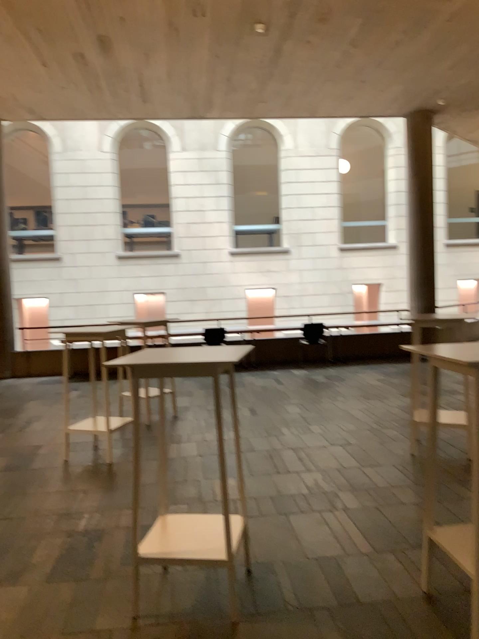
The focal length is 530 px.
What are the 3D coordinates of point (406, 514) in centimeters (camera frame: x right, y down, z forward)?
(106, 126, 341)

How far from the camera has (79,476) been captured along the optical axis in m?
4.26

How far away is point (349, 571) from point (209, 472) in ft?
5.94

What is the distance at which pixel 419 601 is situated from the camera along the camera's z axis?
8.10ft

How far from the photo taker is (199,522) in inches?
107

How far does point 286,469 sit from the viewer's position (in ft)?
14.0

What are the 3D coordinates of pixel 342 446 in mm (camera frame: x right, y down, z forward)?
(903, 1151, 4746)

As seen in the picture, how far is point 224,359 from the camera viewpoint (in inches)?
96.0

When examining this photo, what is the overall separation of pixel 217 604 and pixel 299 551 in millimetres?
655

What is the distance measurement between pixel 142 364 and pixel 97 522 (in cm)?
155

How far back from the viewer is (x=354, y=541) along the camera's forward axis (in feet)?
10.1

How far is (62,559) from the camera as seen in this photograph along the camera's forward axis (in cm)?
298

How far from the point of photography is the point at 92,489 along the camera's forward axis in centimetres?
400

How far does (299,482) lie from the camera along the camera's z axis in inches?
158

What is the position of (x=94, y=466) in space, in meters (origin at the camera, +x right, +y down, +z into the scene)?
(-1.23, 1.25, 4.48)
